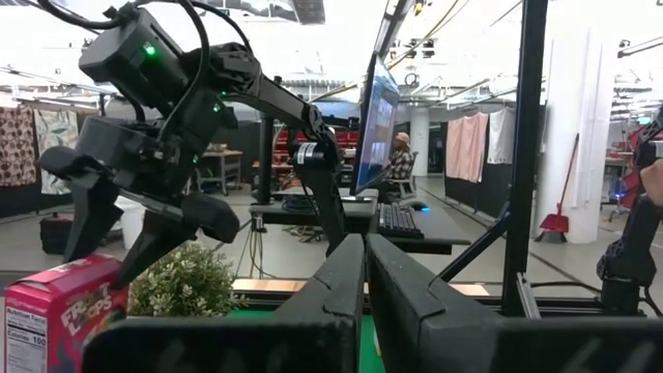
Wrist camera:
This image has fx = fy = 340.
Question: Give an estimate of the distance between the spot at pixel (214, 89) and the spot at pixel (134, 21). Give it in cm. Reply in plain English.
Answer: Going straight from the spot at pixel (214, 89) to the spot at pixel (134, 21) covers 9.5 centimeters.

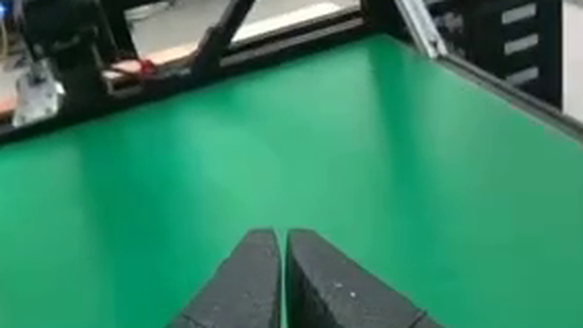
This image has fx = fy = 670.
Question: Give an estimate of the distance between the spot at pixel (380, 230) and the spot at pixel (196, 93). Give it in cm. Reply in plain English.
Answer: Going straight from the spot at pixel (380, 230) to the spot at pixel (196, 93) covers 34.2 centimeters.

